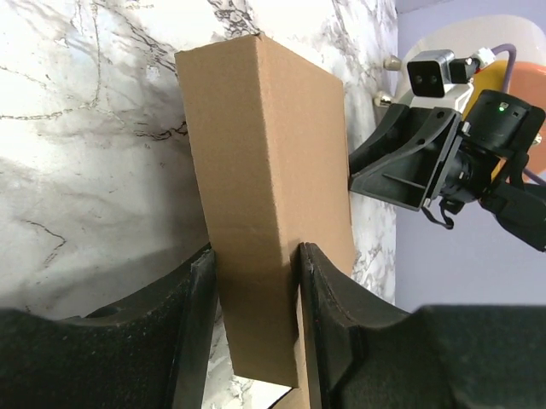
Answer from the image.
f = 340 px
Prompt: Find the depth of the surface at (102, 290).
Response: The surface at (102, 290) sits about 127 mm away.

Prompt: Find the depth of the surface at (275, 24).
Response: The surface at (275, 24) sits about 242 mm away.

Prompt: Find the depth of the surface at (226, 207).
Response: The surface at (226, 207) sits about 122 mm away.

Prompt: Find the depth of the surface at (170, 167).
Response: The surface at (170, 167) sits about 156 mm away.

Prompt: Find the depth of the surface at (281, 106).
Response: The surface at (281, 106) sits about 123 mm away.

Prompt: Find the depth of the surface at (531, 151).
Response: The surface at (531, 151) sits about 463 mm away.

